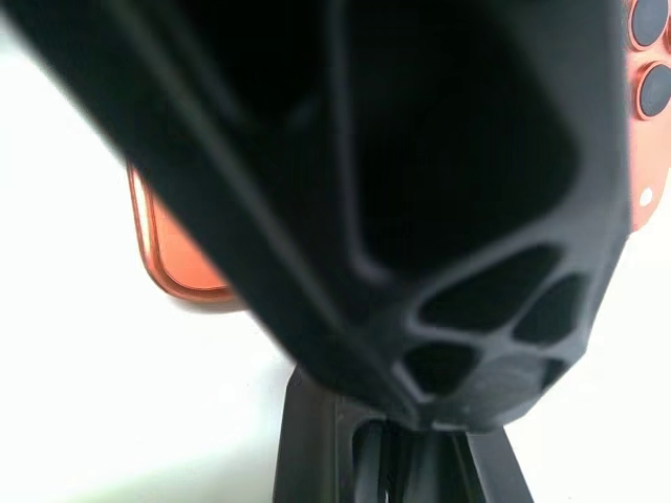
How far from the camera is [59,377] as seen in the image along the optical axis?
0.293ft

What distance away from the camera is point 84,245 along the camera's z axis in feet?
0.30

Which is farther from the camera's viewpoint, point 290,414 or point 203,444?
point 203,444

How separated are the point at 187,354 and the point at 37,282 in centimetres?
3.6

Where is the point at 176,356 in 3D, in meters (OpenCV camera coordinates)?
(-0.036, 0.025, 0.097)

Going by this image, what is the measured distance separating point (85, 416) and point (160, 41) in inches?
3.17

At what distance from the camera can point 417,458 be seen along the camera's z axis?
0.203 ft

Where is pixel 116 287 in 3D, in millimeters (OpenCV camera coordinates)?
(-49, 8, 95)

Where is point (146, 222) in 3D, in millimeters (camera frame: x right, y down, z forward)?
(-42, -7, 94)

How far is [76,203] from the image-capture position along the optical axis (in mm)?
93

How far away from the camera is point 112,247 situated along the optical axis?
95mm

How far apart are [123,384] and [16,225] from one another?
4.2cm

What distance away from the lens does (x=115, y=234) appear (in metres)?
0.10

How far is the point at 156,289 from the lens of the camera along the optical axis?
9.7cm

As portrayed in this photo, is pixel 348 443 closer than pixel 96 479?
Yes

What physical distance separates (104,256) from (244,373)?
43 millimetres

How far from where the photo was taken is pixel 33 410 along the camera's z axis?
0.09 m

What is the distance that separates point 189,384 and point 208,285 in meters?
0.02

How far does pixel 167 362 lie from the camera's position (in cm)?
9.7

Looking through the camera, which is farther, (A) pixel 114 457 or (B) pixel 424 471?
(A) pixel 114 457

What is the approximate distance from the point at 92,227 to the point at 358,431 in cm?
7.4
